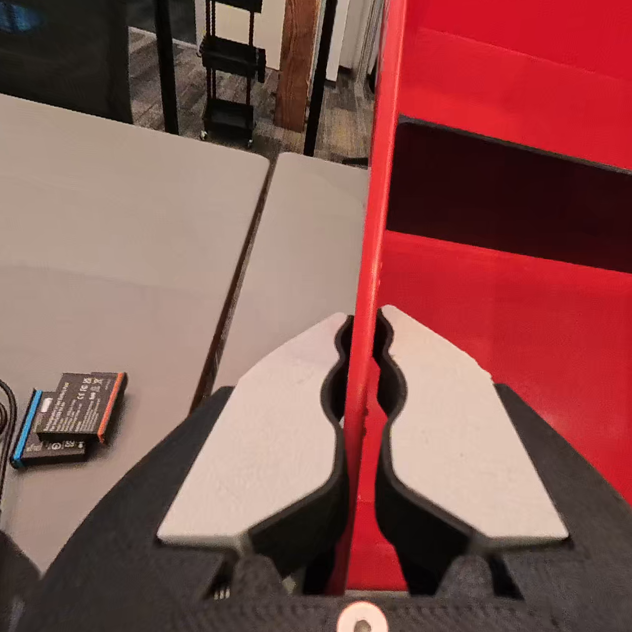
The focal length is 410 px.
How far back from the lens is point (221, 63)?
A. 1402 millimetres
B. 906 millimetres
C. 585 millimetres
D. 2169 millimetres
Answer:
D.
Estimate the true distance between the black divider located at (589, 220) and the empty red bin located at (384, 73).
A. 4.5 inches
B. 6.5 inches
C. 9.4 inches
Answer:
A.
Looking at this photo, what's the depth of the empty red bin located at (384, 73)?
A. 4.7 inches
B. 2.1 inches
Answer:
A.
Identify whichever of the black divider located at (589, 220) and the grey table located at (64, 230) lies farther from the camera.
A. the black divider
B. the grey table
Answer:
B.
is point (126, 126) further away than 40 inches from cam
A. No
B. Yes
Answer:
A.
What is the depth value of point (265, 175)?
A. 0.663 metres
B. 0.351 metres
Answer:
A.
